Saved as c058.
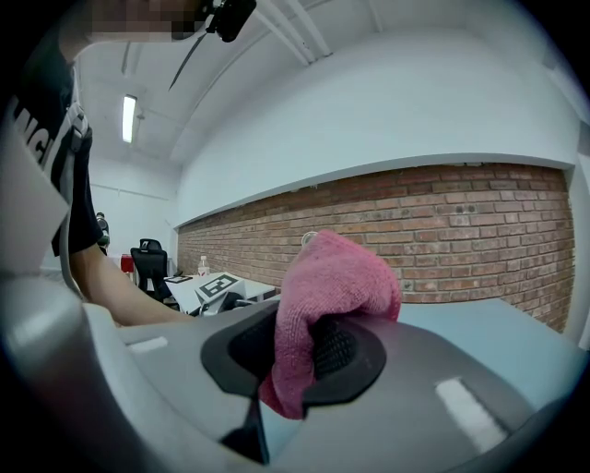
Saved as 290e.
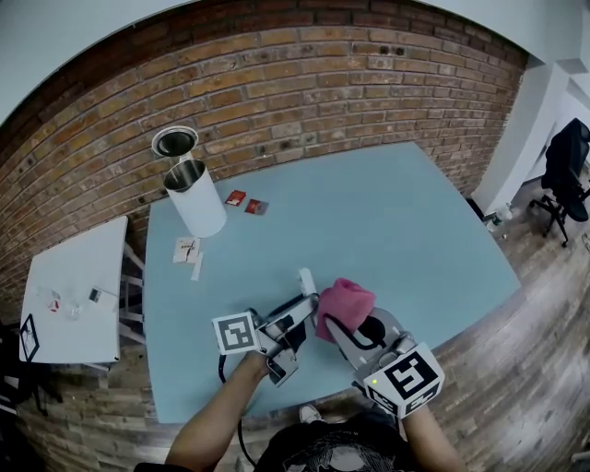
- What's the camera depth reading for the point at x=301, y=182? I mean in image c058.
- 804 mm
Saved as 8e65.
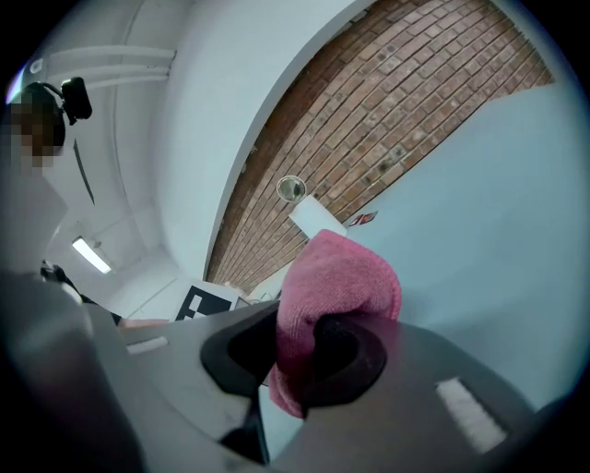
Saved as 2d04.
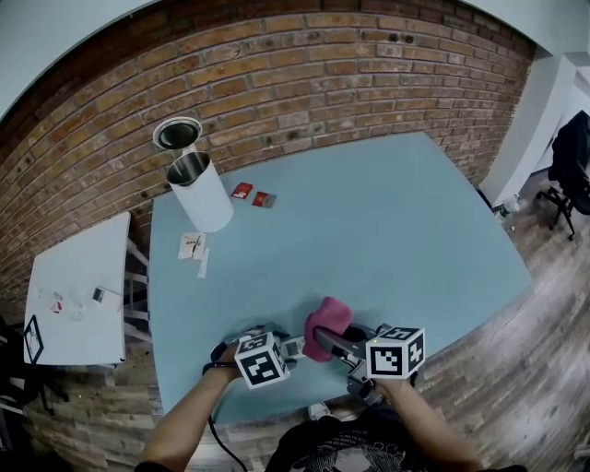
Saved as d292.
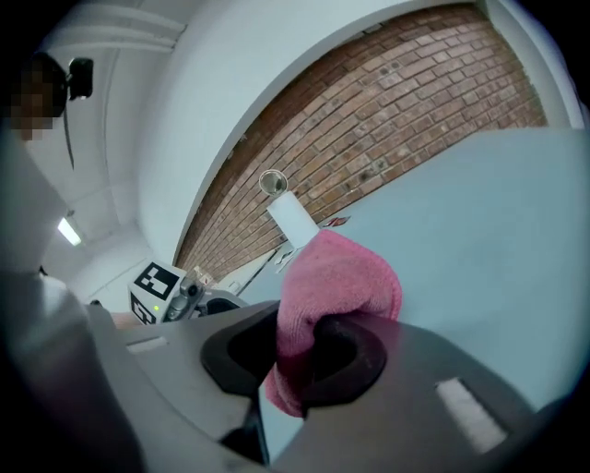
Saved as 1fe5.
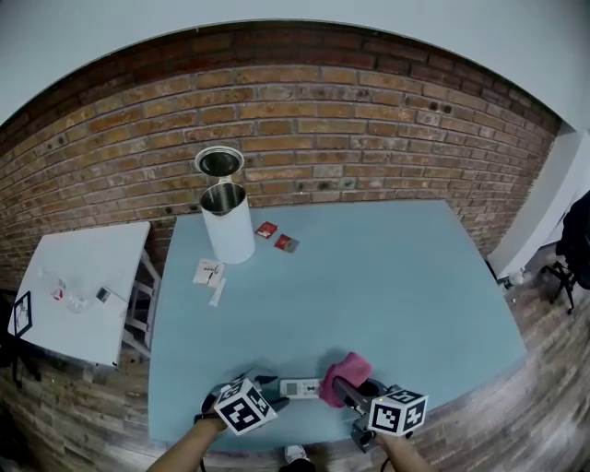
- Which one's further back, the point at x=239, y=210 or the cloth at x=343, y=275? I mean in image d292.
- The point at x=239, y=210
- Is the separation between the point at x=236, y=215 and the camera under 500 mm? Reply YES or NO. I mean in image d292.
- NO
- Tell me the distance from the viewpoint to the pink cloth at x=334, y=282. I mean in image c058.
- 78 mm
